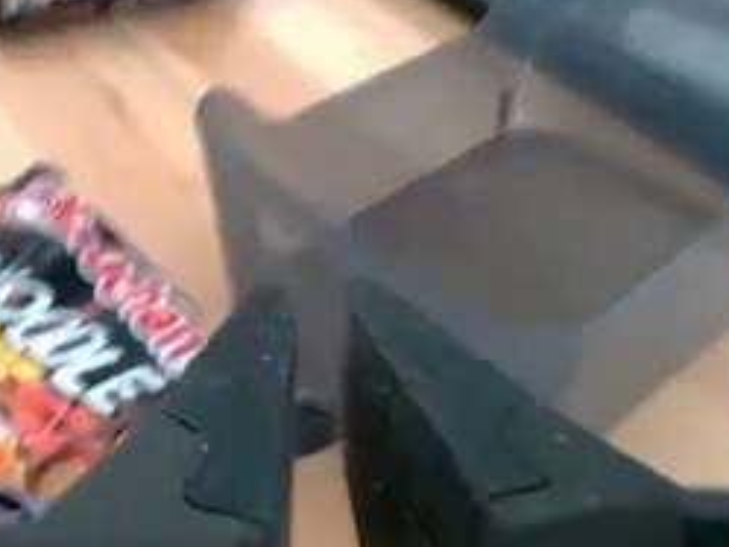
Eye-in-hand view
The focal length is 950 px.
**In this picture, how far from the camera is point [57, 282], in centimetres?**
24.3 centimetres

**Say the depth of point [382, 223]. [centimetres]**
38.3 centimetres

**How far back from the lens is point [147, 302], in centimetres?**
24.0 centimetres

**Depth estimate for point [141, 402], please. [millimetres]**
216 millimetres

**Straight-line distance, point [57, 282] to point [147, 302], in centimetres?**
2.6 centimetres

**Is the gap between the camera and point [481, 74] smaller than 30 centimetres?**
no

